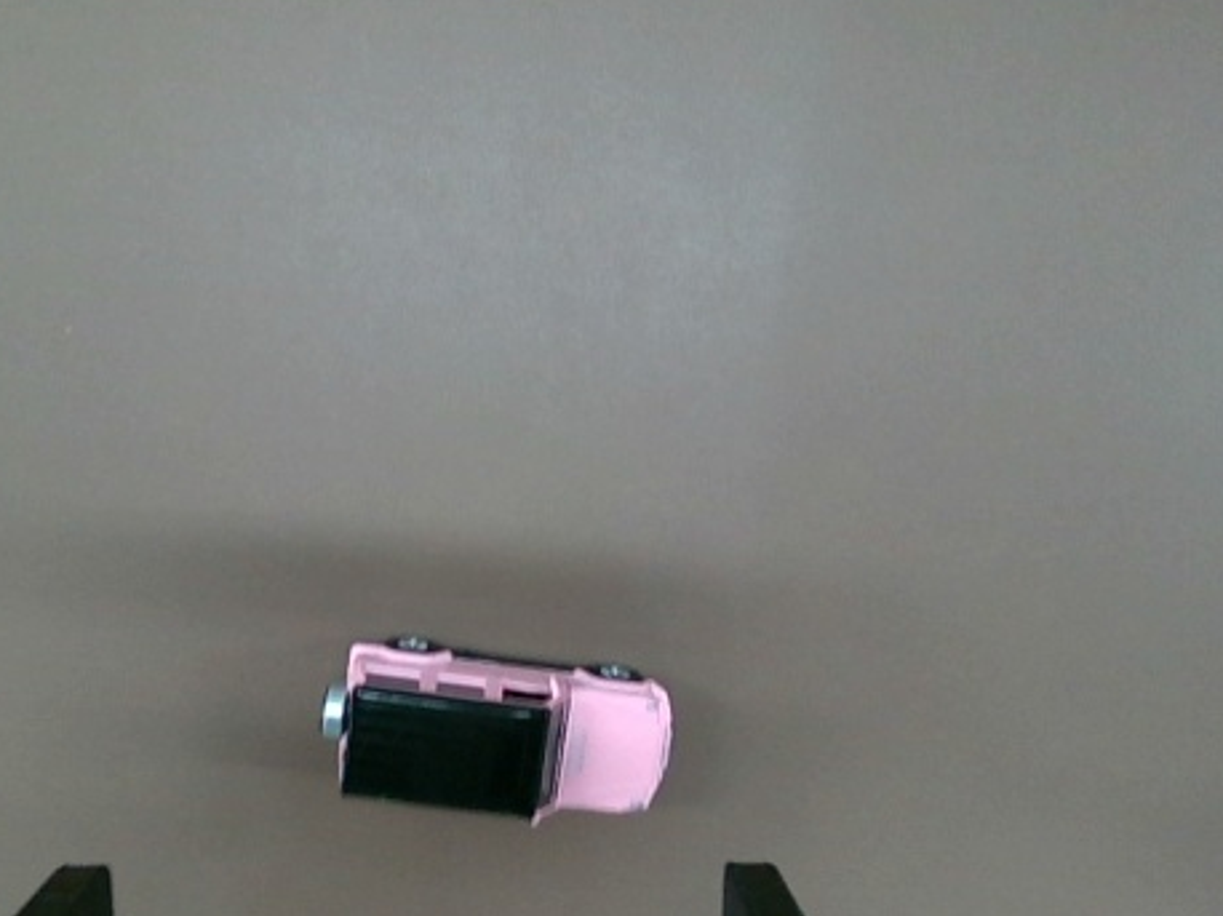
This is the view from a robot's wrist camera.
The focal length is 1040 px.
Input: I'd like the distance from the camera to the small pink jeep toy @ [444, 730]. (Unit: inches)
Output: That's 14.4 in.
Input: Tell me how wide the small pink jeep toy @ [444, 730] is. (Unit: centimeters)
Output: Around 5.8 cm, I'd say.
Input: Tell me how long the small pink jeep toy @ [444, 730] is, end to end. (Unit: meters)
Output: It's 0.129 m long.
